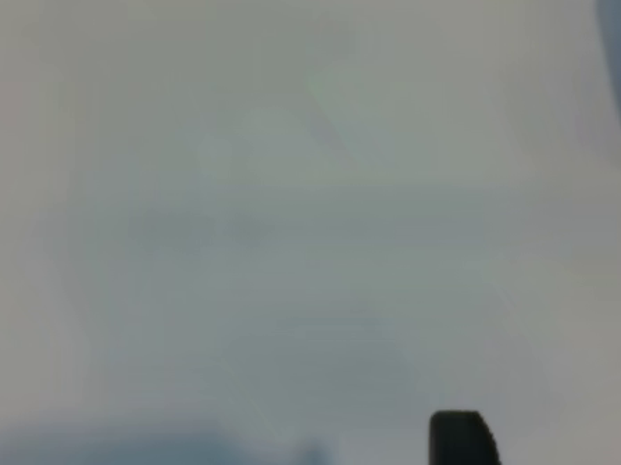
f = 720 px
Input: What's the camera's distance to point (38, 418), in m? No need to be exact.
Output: 0.33 m
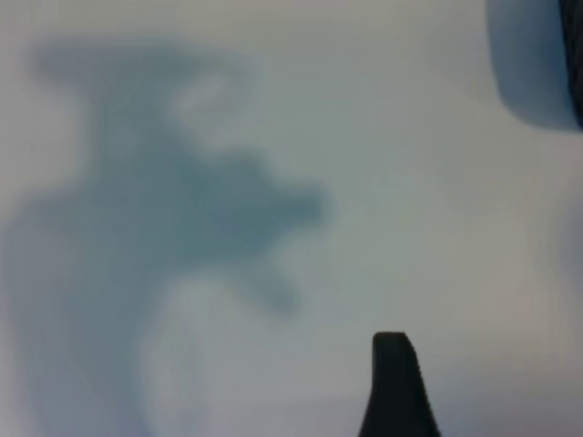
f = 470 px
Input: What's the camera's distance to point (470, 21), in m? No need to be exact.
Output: 0.39 m
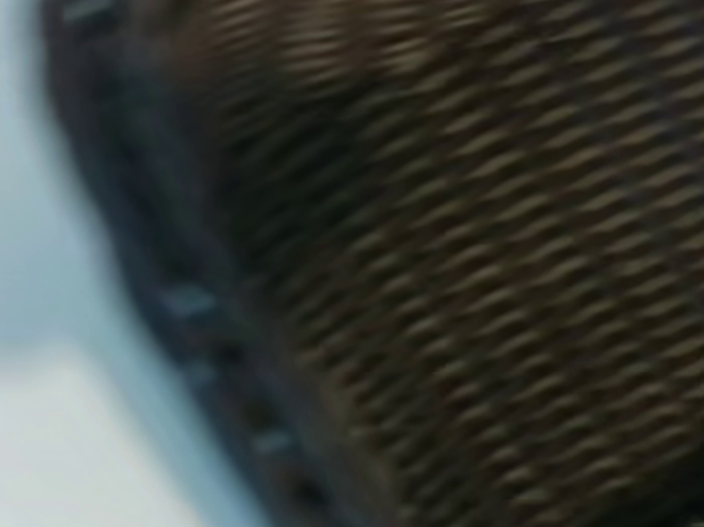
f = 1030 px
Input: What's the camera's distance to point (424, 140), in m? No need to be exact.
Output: 0.29 m
